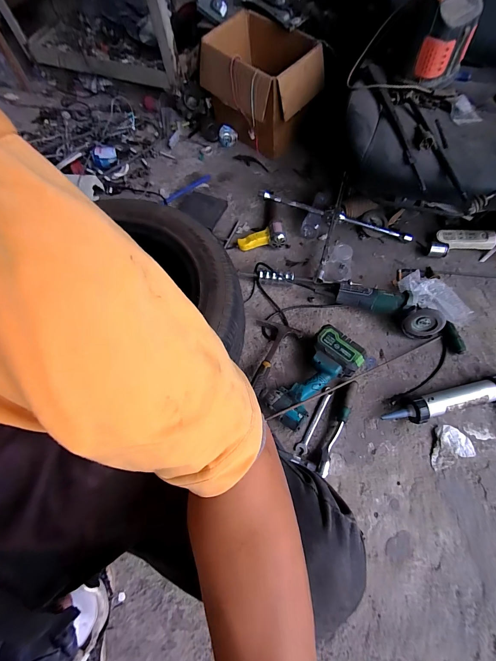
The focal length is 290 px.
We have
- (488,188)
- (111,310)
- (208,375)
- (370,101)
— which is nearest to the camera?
(111,310)

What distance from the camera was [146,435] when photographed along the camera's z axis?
14.2cm

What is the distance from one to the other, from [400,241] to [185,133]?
945mm

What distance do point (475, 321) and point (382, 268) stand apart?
11.78 inches

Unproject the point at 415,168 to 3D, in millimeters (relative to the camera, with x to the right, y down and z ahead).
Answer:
(393, -369, 697)

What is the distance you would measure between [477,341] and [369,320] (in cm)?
29.2

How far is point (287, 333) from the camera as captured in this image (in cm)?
78.1

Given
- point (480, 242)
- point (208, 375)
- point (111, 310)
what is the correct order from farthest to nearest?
point (480, 242)
point (208, 375)
point (111, 310)

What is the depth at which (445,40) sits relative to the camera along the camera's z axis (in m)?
0.71

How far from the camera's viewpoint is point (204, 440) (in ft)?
0.51

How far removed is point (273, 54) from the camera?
110.2 cm

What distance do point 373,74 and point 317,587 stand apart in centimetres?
107.9

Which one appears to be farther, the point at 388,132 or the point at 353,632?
the point at 388,132

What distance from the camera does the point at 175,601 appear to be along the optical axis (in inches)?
21.12

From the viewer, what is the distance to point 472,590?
19.84 inches

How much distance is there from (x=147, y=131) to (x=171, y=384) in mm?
1447

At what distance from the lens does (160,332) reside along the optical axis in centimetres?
15.0

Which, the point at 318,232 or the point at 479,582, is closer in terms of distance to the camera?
the point at 479,582

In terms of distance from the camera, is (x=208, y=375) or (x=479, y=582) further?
(x=479, y=582)

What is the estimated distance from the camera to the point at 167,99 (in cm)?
130.2

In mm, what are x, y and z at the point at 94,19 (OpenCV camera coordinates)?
(-641, -1297, 1424)

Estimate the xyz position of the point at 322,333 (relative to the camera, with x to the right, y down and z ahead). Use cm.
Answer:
(18.8, 1.5, 71.3)

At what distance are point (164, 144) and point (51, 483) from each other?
4.225 feet
